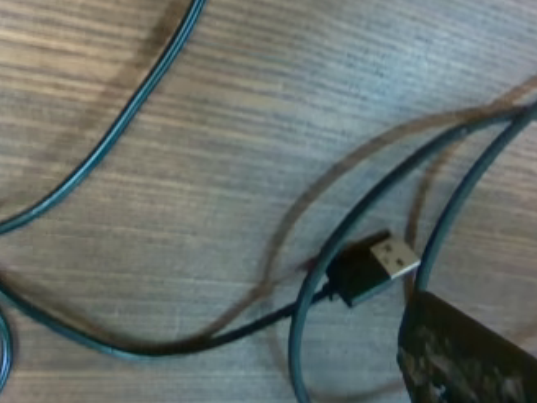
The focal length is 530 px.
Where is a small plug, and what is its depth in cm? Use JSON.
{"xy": [377, 261], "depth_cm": 17.2}
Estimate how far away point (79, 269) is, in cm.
15.0
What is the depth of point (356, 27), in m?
0.153
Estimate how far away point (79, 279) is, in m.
0.150
